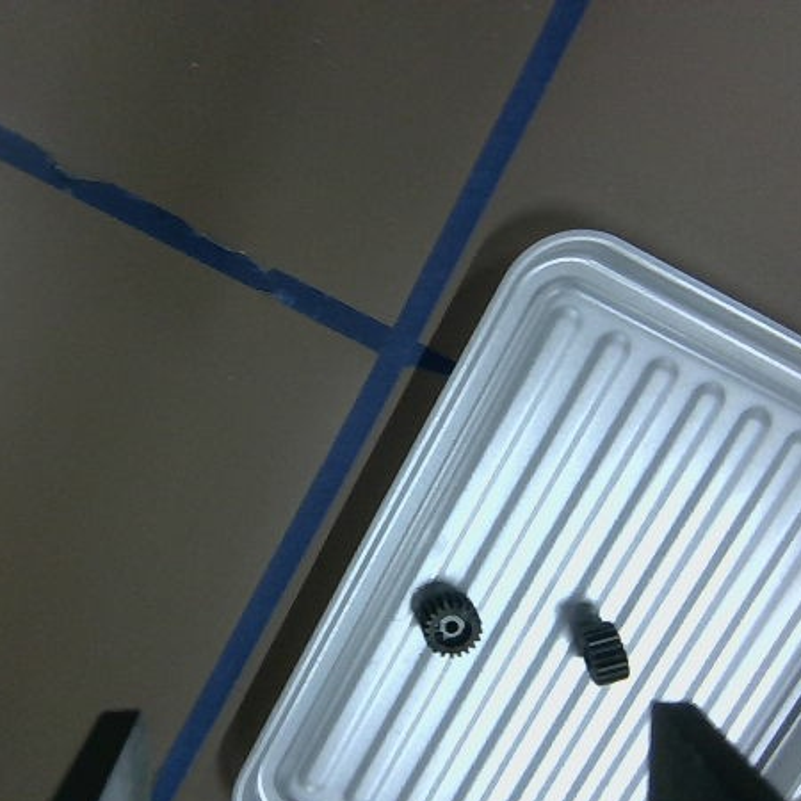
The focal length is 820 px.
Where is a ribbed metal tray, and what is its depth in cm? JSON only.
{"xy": [638, 449], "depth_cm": 29.5}
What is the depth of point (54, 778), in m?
0.312
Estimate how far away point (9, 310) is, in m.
0.279
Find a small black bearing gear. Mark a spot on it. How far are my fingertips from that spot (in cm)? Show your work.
Where the fingertips would meet: pixel (393, 731), depth ~ 16.0 cm
Small black bearing gear: pixel (447, 618), depth ~ 29.5 cm
Forward = object depth - fingertip depth = 29.5 - 16.0 = 13.5 cm
Right of the fingertips ~ 2.8 cm
Down from the fingertips ~ 1.0 cm
Straight-line distance = sqrt(forward**2 + right**2 + down**2) = sqrt(13.5**2 + 2.8**2 + 1.0**2) = 13.8 cm
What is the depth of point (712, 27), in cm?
26.9
